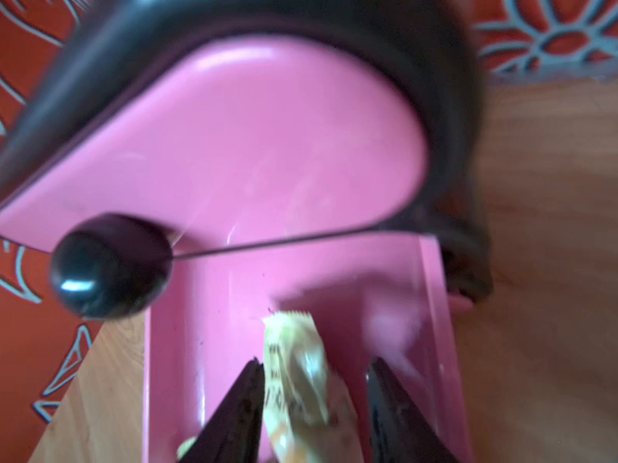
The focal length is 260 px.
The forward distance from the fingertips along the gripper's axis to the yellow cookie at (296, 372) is 8 millimeters.
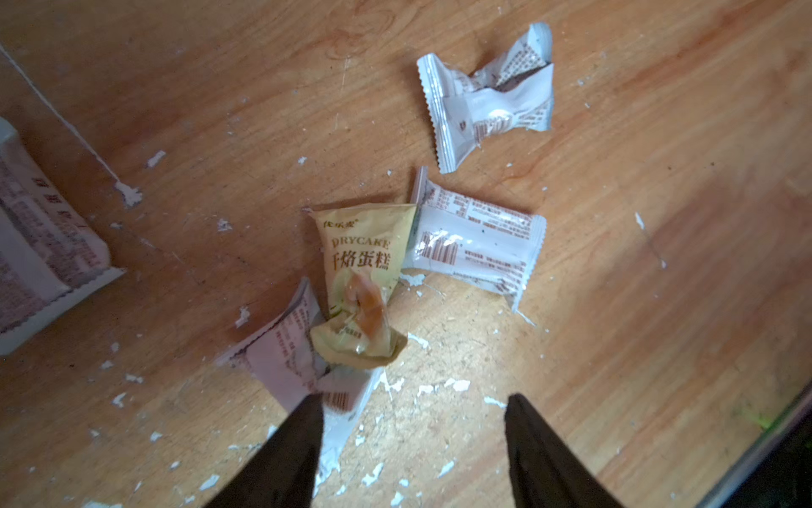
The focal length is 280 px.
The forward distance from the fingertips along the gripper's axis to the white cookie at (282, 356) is 38 millimeters.
